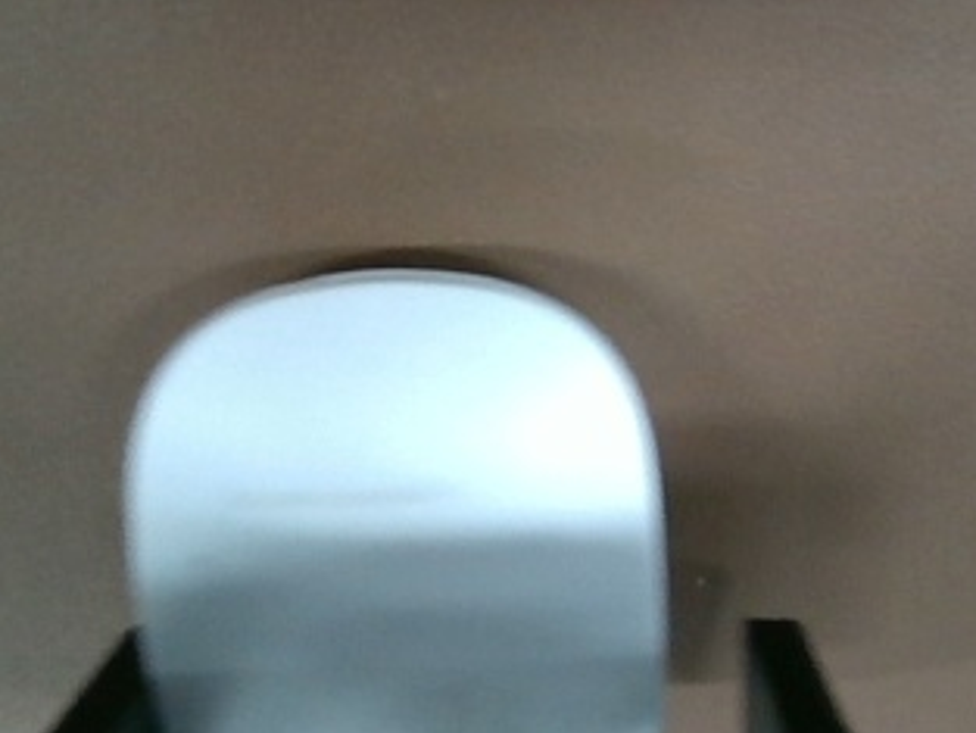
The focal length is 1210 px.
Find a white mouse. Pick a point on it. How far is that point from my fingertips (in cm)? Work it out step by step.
Where the fingertips would meet: at (470, 667), depth ≈ 16.4 cm
White mouse: at (400, 556), depth ≈ 13.4 cm
Forward = object depth − fingertip depth = 13.4 − 16.4 = -3.0 cm
Right of the fingertips ≈ -0.6 cm
Down from the fingertips ≈ -2.4 cm
Straight-line distance = √(forward² + right² + down²) = √((-3.0)² + (-0.6)² + (-2.4)²) = 3.9 cm
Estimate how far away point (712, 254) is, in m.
0.139
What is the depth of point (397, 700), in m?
0.140
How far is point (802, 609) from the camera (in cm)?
16.3
